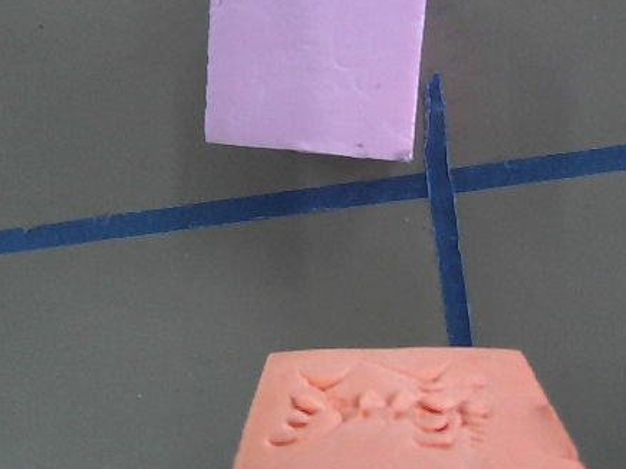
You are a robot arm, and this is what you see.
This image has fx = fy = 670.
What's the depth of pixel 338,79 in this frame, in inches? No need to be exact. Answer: It's roughly 8 inches from the lens.
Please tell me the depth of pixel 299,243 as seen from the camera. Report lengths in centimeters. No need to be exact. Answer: Its depth is about 26 centimeters.
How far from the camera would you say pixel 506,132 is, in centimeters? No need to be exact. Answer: Its depth is about 25 centimeters.
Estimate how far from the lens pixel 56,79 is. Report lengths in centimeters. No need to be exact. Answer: 26 centimeters or so.
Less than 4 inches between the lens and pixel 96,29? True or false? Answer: False
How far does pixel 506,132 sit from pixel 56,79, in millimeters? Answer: approx 174 millimeters
